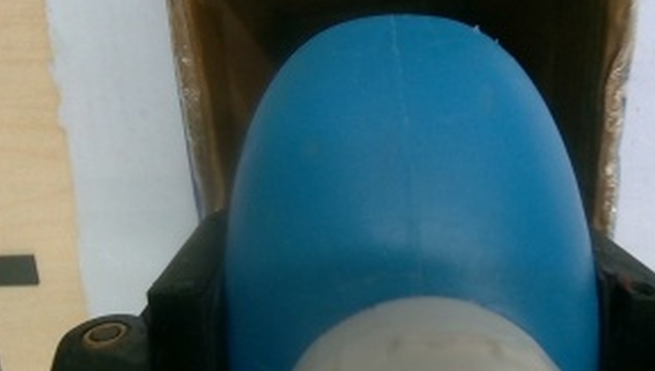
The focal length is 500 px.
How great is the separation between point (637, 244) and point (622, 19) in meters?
0.218

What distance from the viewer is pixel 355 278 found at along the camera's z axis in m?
0.069

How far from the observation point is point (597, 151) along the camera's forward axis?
11.7 centimetres

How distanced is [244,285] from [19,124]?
0.308 metres

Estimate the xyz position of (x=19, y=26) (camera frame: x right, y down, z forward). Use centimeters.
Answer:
(-18.4, -9.5, 30.3)

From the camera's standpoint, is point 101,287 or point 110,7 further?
point 101,287

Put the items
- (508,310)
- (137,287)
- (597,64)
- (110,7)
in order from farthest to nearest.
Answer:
(137,287) > (110,7) > (597,64) > (508,310)

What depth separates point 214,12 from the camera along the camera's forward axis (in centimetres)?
13.4

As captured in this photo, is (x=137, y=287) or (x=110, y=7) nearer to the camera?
(x=110, y=7)

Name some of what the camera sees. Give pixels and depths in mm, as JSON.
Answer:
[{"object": "blue bottle", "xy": [405, 208], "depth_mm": 71}]

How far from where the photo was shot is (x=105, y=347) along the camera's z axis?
0.213ft

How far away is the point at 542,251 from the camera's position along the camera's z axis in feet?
0.239

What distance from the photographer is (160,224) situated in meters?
0.309

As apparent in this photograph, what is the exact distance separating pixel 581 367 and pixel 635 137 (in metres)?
0.242

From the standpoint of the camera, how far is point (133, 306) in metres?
0.321

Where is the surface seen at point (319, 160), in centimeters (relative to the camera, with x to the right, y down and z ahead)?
(-0.1, -0.4, 7.5)

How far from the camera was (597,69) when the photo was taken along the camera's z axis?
117 millimetres

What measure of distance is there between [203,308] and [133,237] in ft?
0.860
